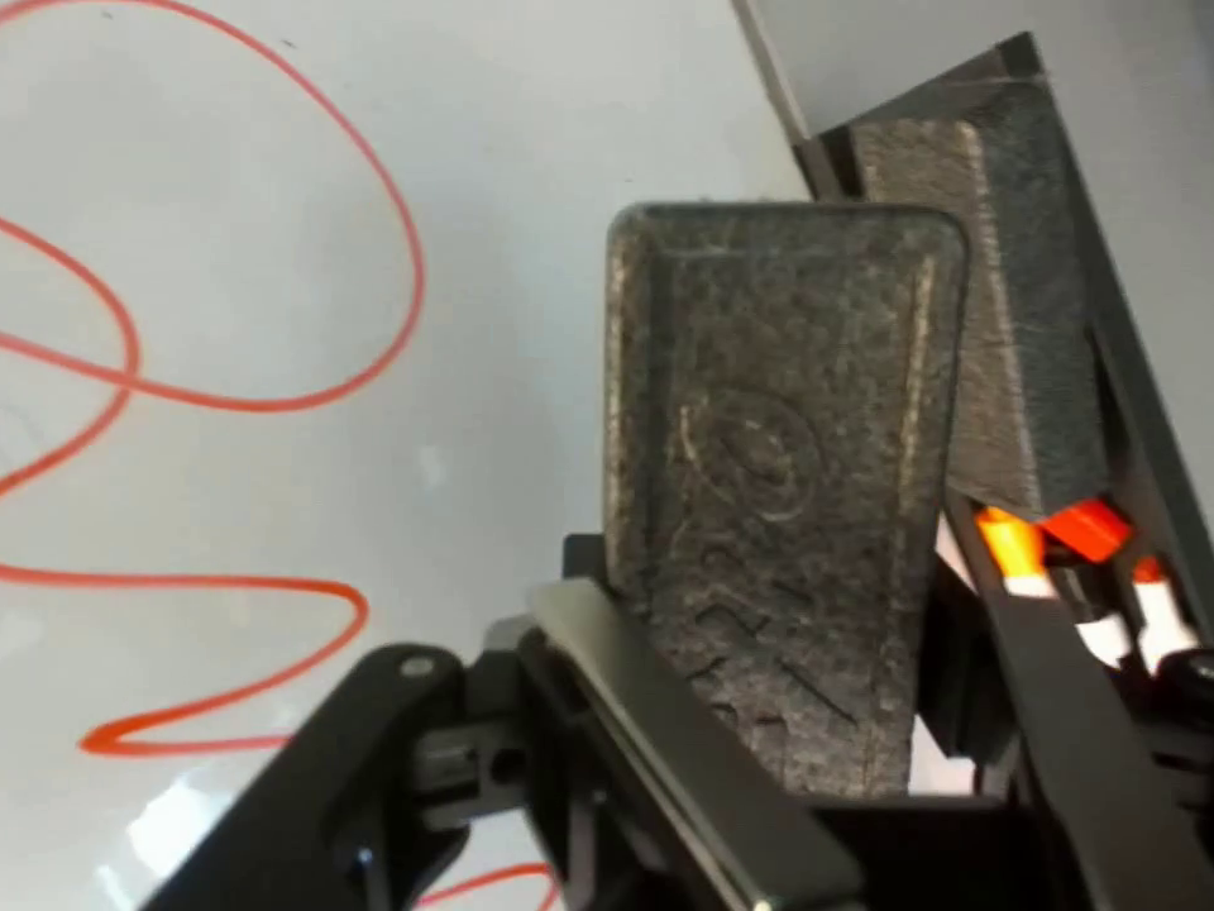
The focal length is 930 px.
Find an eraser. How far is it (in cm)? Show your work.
Location: (777, 443)
Edge pixels: (604, 495), (937, 501)
Size in the image = sqrt((937 - 604)^2 + (501 - 495)^2) = 333 px
Actual size: about 4.9 cm
Distance = focal length * actual size / size in the image = 930 * 4.9 / 333 = 13.7 cm
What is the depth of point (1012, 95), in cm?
23.6
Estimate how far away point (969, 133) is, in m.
0.235
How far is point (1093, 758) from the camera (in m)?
0.093
